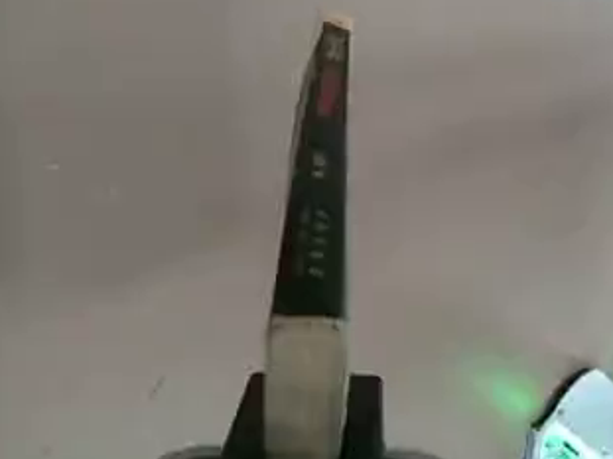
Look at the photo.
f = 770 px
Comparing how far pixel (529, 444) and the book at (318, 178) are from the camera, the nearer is the book at (318, 178).
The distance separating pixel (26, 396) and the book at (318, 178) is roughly 0.425 m.
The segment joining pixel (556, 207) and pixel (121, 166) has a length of 0.544 m.
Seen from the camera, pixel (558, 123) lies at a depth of 0.786 m.
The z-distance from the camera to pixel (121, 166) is 0.491 m.
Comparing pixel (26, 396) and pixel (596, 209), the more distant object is pixel (596, 209).
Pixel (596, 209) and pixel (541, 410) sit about 0.308 m from each other.
